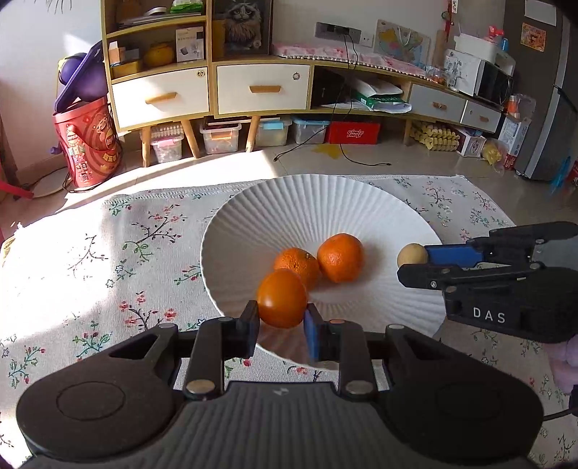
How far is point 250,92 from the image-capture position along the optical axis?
0.887 meters

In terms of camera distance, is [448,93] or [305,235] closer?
[305,235]

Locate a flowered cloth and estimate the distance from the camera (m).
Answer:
(108, 260), 0.228 m

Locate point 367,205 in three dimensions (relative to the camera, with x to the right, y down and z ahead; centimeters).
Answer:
(9.0, -4.4, 26.9)

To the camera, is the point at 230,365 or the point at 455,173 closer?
the point at 230,365

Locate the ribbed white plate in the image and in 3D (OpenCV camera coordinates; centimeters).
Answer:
(325, 202), at (4.6, -4.7, 27.4)

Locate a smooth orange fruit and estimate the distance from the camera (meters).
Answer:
(282, 298), 0.141 meters

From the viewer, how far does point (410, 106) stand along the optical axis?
1.062 metres

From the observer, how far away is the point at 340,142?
1.208 m

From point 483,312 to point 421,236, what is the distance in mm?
139

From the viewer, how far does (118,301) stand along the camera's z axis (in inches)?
7.95

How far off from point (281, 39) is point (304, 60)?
0.275 m

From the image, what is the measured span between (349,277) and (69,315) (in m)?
0.249

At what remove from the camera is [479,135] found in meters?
1.313

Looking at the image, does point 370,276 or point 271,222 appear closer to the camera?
point 370,276

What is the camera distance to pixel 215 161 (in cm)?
103.6

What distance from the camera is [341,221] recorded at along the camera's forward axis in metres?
0.267

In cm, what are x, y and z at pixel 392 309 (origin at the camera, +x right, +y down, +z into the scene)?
(8.6, 4.8, 19.3)

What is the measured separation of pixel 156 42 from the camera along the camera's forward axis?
2.483 feet

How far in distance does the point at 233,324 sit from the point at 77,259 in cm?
22.4
